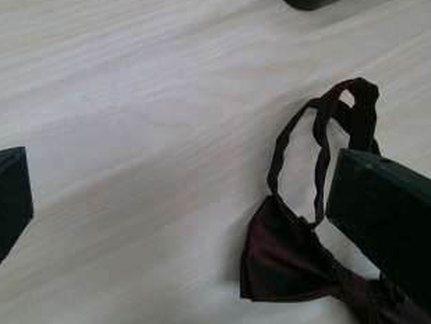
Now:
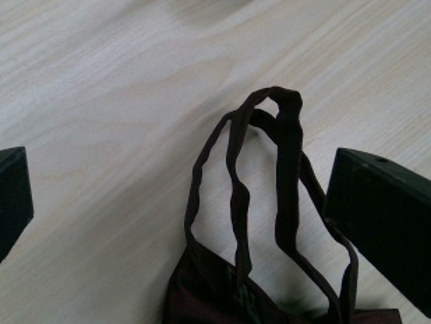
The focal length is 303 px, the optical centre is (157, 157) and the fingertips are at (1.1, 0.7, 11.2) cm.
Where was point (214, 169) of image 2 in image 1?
[294, 143]
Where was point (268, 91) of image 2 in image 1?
[351, 83]
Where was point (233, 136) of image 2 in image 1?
[320, 116]
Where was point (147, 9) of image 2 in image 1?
[254, 14]
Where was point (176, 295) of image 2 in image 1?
[257, 231]
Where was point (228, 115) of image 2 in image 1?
[311, 101]
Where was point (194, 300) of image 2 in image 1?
[273, 238]
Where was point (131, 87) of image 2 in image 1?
[235, 69]
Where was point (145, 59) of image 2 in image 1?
[249, 50]
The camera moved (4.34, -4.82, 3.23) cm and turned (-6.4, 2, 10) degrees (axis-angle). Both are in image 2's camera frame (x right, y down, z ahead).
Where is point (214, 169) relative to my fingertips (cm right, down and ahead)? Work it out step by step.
In image 1: (294, 143)
Lens distortion: small
With the camera's turn undone = (294, 143) rotated by (6.4, -2, -10) degrees = (276, 87)
Shift in y = 87 - 169 = -82 px
Pixels from centre = 87 - 157 = -70 px
Depth = (focal length * move down - pixels from centre * move ahead) / shift = (303 * (-4.82) - (-70) * 3.23) / (-82) = (-1460.46 - (-226.1)) / (-82) = -1234.36 / (-82) = 15.1 cm
Right of the camera = (x - centre x) * depth / focal length = (214 - 157) * 15.1 / 303 = 2.8 cm
Down from the camera = (y - centre y) * depth / focal length = (169 - 157) * 15.1 / 303 = 0.6 cm
Offset = (right, down, depth) - fingertips = (2.8, 0.6, 15.1) - (1.1, 0.7, 11.2) = (1.7, -0.1, 3.9) cm
Is that point where the fingertips would close? no
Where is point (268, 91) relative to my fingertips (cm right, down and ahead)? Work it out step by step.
In image 1: (351, 83)
Lens distortion: small
With the camera's turn undone = (351, 83) rotated by (6.4, -2, -10) degrees = (325, 15)
Shift in y = 15 - 91 = -76 px
Pixels from centre = 15 - 157 = -142 px
Depth = (focal length * move down - pixels from centre * move ahead) / shift = (303 * (-4.82) - (-142) * 3.23) / (-76) = (-1460.46 - (-458.66)) / (-76) = -1001.8 / (-76) = 13.2 cm
Right of the camera = (x - centre x) * depth / focal length = (268 - 157) * 13.2 / 303 = 4.8 cm
Down from the camera = (y - centre y) * depth / focal length = (91 - 157) * 13.2 / 303 = -2.9 cm
Offset = (right, down, depth) - fingertips = (4.8, -2.9, 13.2) - (1.1, 0.7, 11.2) = (3.7, -3.6, 2.0) cm
Is that point where the fingertips would close? no
